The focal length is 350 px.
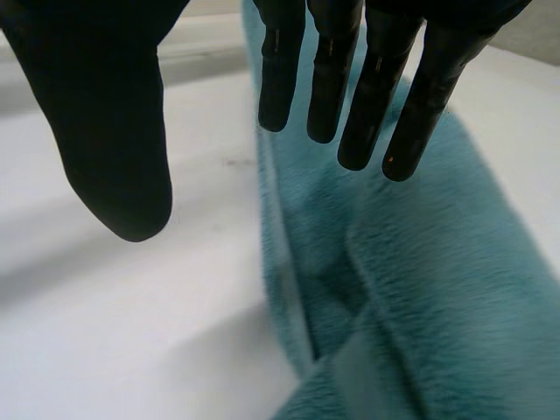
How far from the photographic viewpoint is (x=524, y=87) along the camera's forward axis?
1.780 feet

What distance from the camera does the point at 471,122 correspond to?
0.454 meters

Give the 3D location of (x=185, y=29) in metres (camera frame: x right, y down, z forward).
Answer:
(-0.162, -0.314, 0.603)

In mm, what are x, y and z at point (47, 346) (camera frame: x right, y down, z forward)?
(-138, 84, 206)

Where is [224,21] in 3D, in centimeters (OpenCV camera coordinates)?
(-10.0, -35.4, 65.3)

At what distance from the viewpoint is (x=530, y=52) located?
25.79 inches

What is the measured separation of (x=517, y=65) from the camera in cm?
61.8

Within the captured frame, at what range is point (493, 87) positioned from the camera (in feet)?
1.756

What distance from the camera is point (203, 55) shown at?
508 mm

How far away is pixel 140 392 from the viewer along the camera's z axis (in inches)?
7.44

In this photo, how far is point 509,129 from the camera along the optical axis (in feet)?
1.451

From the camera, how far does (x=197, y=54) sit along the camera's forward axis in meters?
0.510
